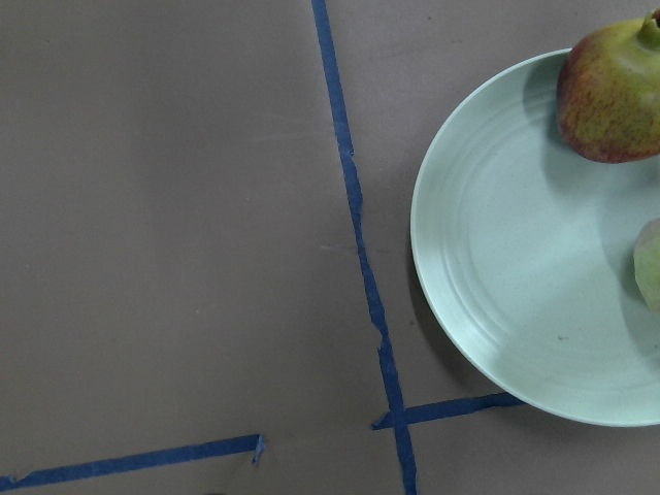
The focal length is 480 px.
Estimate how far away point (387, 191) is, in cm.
32.8
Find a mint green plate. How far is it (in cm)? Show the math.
Pixel: (517, 258)
Endpoints: (534, 58), (534, 406)
Apparent span = 406 − 58 = 348 px
Physical span ≈ 20.8 cm
Depth = focal length × physical span / apparent span = 480 × 20.8 / 348 = 28.7 cm
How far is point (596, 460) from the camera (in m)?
0.292
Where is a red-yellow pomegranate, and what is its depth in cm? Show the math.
Pixel: (614, 98)
Endpoints: (608, 26), (608, 162)
Apparent span = 162 − 26 = 136 px
Physical span ≈ 7.3 cm
Depth = focal length × physical span / apparent span = 480 × 7.3 / 136 = 25.8 cm
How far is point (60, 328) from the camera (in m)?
0.341
